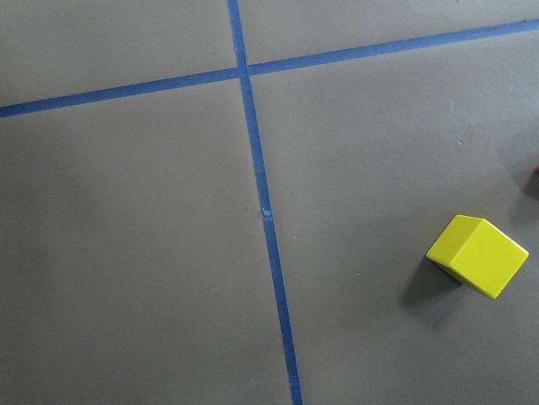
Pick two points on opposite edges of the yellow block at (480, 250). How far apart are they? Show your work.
Real span ≈ 5.3 cm
Opposite edges: (458, 280), (497, 228)
Span in pixels = √((497 - 458)² + (280 - 228)²) = 65 px
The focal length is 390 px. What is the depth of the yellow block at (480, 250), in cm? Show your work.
Depth = focal length × real span / span in pixels = 390 × 5.3 / 65 = 31.8 cm
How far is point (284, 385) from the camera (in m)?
0.376
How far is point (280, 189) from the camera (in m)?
0.368
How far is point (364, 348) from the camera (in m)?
0.374
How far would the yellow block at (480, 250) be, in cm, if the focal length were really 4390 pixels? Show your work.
Depth = focal length × real span / span in pixels = 4390 × 5.3 / 65 = 358.0 cm
